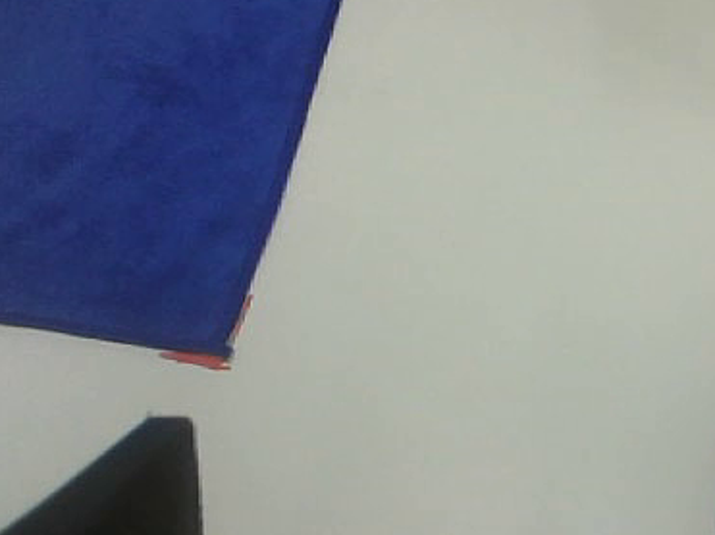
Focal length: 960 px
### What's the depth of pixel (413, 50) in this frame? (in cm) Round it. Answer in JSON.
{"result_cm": 45}

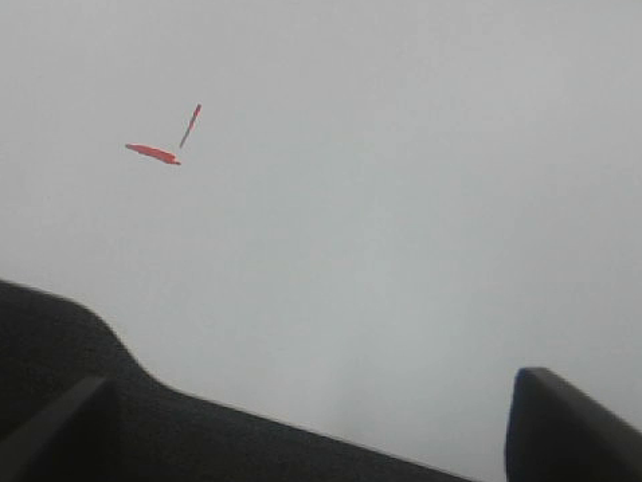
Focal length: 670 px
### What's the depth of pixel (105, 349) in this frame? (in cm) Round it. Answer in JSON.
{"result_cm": 30}

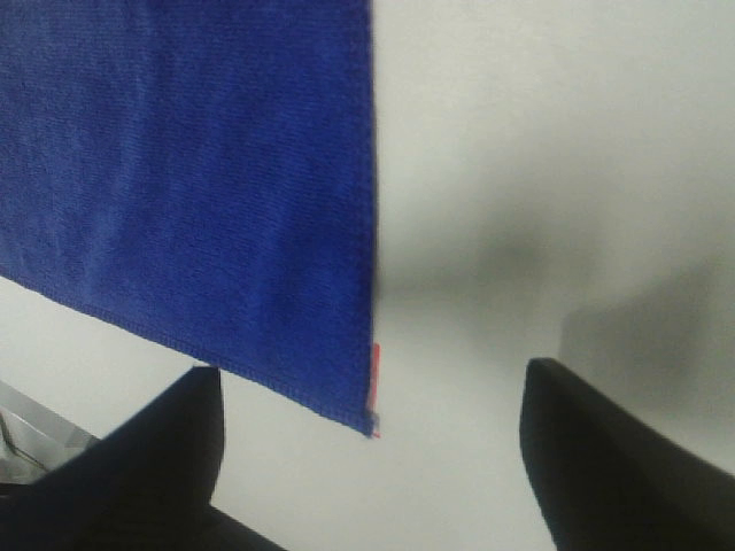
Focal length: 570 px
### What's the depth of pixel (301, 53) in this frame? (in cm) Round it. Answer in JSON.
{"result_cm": 12}

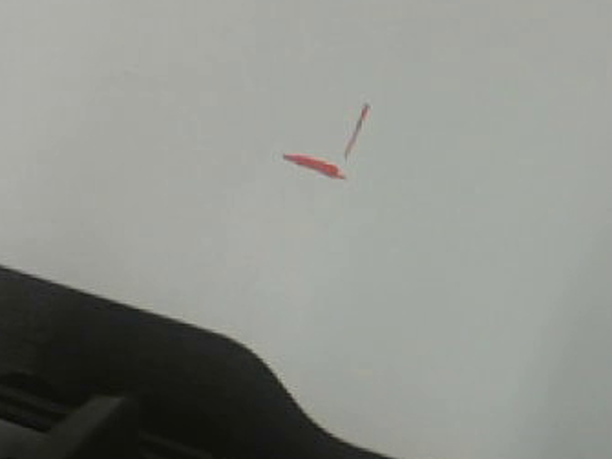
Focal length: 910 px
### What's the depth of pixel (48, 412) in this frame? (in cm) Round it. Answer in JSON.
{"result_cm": 88}

